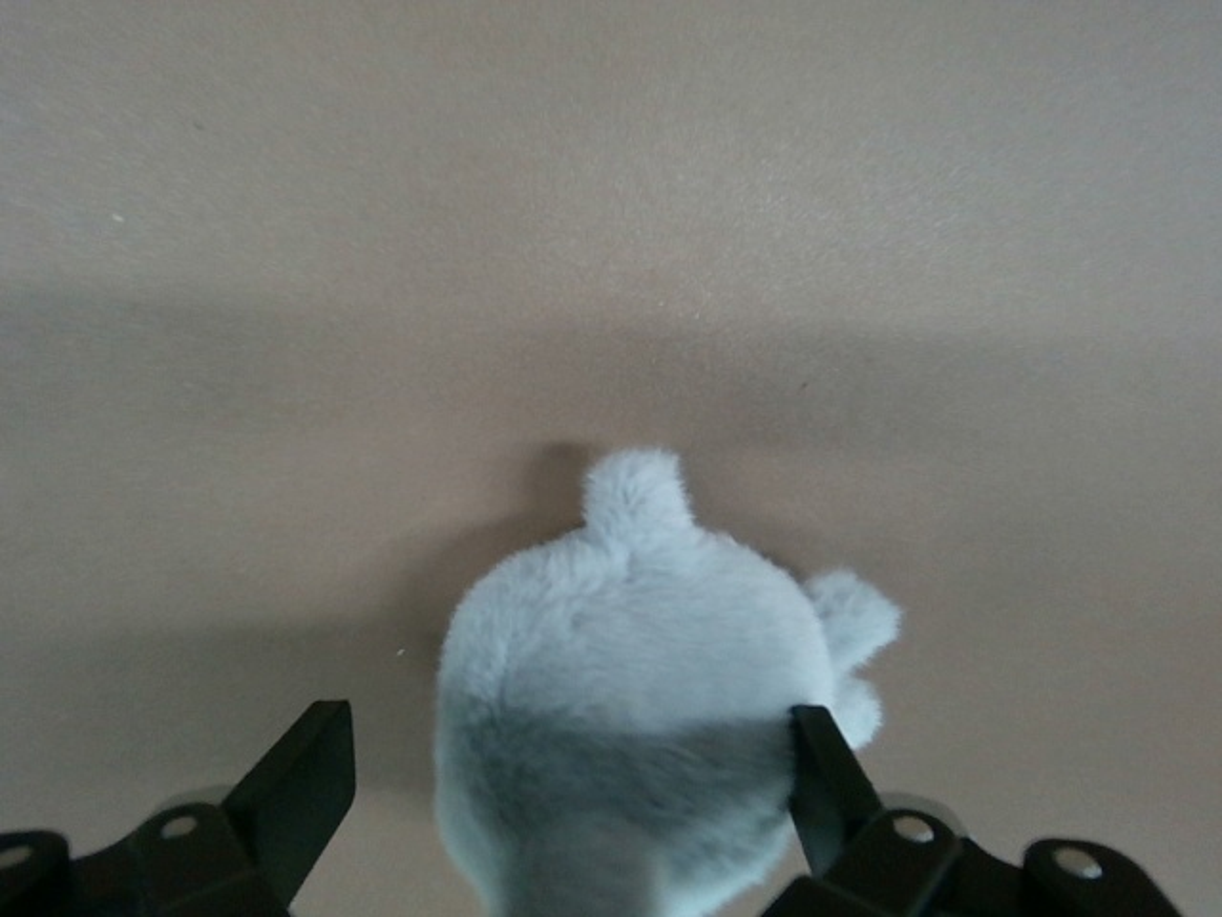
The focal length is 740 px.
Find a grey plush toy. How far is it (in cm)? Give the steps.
Position in the image: (640, 717)
Endpoints: (468, 591), (790, 833)
Size in pixels = sqrt((790 - 468)**2 + (833 - 591)**2) = 403 px
Physical size ~ 8.0 cm
Distance = focal length * physical size / size in pixels = 740 * 8.0 / 403 = 14.7 cm
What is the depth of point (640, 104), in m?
0.163
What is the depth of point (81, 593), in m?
0.162
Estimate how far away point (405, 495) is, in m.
0.172
